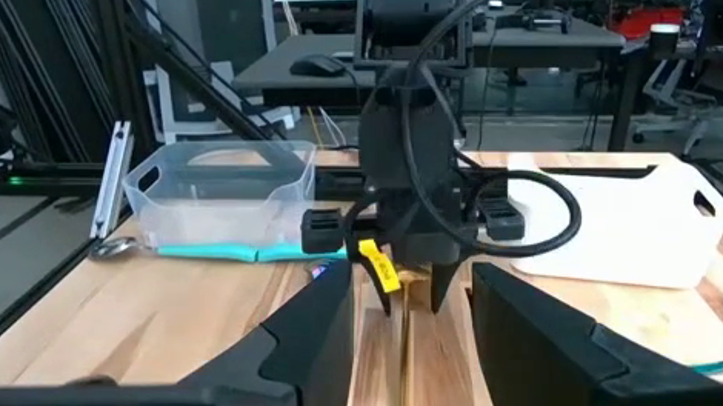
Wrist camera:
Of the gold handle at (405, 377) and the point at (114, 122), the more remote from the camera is the point at (114, 122).
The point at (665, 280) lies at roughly 46.2 centimetres from the camera.
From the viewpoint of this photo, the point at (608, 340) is 6.9 centimetres away.
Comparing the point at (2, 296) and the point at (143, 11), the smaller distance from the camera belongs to the point at (143, 11).
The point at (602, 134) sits 306.9 centimetres from the camera.
